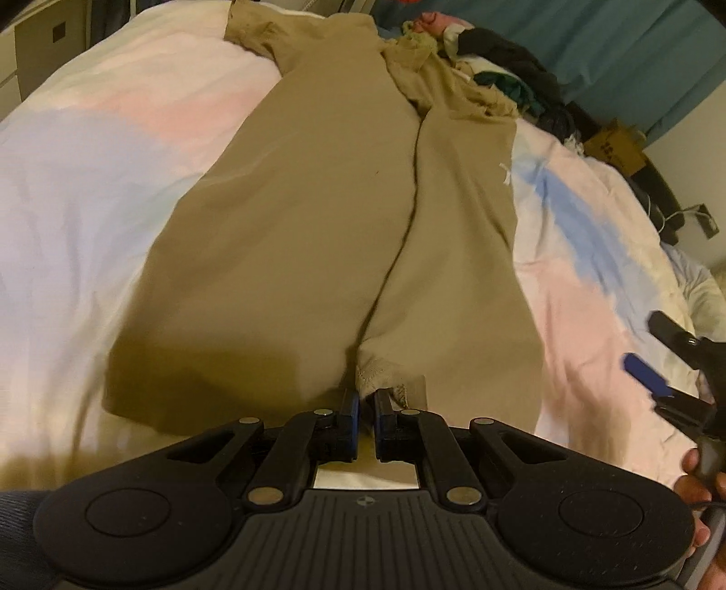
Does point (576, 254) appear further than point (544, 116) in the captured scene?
No

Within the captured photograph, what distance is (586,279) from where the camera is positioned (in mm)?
424

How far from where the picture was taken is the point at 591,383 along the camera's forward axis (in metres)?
0.35

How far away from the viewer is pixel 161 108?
0.24 m

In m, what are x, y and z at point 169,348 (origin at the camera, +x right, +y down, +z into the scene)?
(-0.122, 0.020, 0.180)

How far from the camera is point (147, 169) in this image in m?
0.22

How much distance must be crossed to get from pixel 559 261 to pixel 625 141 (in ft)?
4.89

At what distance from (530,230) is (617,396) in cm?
25.7

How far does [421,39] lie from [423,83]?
37.40 inches

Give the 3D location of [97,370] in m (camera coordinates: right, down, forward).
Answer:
(-0.170, 0.034, 0.159)

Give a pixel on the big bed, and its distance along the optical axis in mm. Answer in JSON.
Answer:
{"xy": [91, 191], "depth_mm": 185}

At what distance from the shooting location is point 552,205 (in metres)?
0.45

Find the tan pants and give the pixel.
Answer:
(291, 236)

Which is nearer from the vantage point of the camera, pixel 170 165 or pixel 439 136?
pixel 170 165

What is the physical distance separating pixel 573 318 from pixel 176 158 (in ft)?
1.53

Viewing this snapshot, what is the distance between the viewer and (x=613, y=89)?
1.12m

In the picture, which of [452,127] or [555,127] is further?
[555,127]

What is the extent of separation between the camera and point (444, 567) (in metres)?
0.04

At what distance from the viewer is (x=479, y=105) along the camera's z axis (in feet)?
1.48
